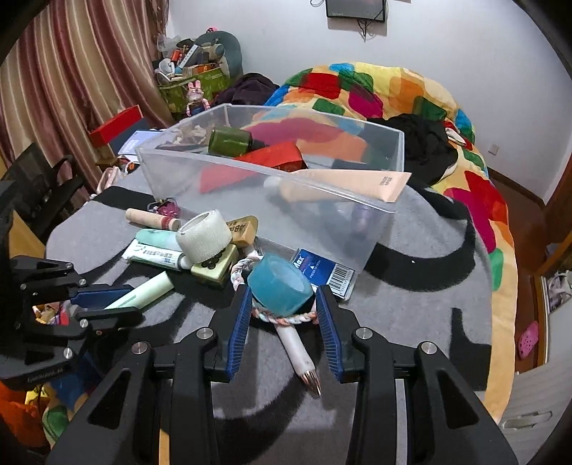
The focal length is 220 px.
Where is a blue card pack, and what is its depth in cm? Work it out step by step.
Location: (321, 272)
Edges: (292, 262), (352, 287)
Apparent span = √((352 − 292)² + (287 − 262)²) = 65 px
Actual span ≈ 4.9 cm
Depth = focal length × actual span ÷ apparent span = 220 × 4.9 ÷ 65 = 16.6 cm
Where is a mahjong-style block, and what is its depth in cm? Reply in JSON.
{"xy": [215, 268], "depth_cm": 15.5}
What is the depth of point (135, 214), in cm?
21.0
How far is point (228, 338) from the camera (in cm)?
7.7
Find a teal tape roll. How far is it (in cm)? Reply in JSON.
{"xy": [279, 286], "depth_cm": 12.4}
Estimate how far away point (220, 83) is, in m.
1.417
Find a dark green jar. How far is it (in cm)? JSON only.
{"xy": [228, 141], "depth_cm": 27.1}
